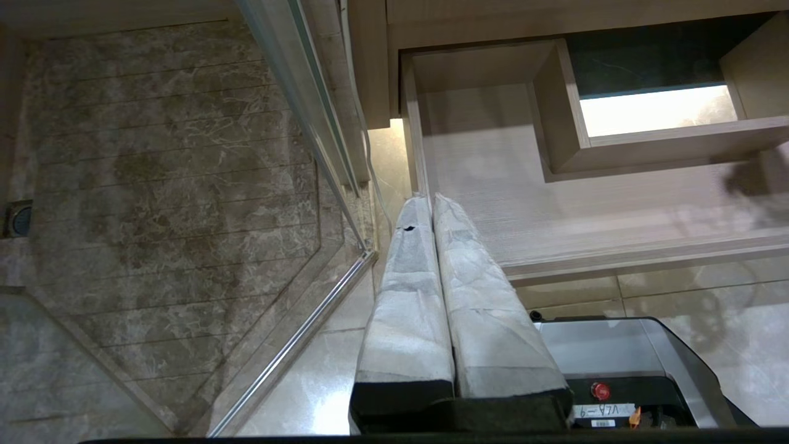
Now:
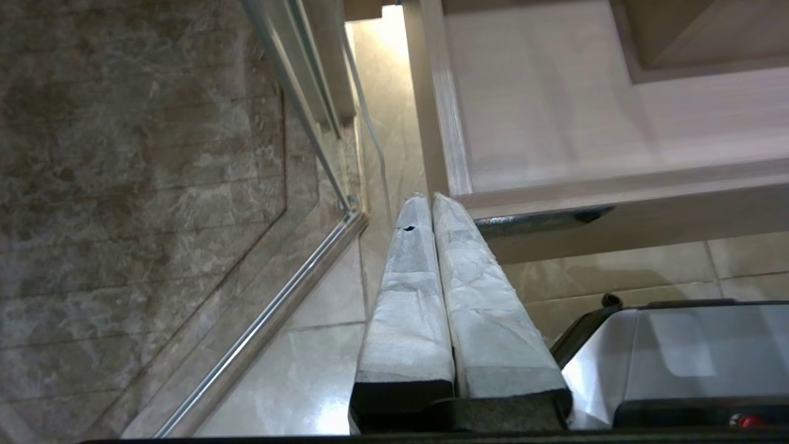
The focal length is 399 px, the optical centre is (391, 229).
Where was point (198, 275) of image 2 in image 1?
[260, 294]
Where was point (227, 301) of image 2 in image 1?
[280, 312]
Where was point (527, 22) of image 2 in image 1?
[482, 140]
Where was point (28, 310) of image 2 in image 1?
[142, 318]
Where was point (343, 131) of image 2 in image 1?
[360, 191]
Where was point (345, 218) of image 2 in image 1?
[363, 255]
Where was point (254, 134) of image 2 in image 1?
[296, 192]
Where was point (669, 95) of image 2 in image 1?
[567, 189]
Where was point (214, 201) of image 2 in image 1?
[269, 241]
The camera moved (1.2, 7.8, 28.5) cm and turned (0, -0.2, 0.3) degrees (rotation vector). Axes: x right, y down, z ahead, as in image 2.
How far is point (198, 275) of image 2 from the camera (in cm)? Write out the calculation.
Match in image 1: (260, 294)
Lens distortion: small
Without the rotation = (260, 294) rotated by (0, 0.2, -0.3) degrees = (262, 295)
Shift in x = 262 − 198 = 64 px
Pixels from centre = 262 − 391 = -129 px
Depth = (focal length × move right − pixels from centre × move ahead) / shift = (399 × 1.2 − (-129) × 28.5) / 64 = (478.8 − (-3676.5)) / 64 = 4155.3 / 64 = 64.9 cm
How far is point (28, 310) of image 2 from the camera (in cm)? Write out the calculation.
Match in image 1: (142, 318)
Lens distortion: small
Without the rotation = (142, 318) rotated by (0, 0.2, -0.3) degrees = (144, 319)
Shift in x = 144 − 28 = 116 px
Pixels from centre = 144 − 391 = -247 px
Depth = (focal length × move right − pixels from centre × move ahead) / shift = (399 × 1.2 − (-247) × 28.5) / 116 = (478.8 − (-7039.5)) / 116 = 7518.3 / 116 = 64.8 cm
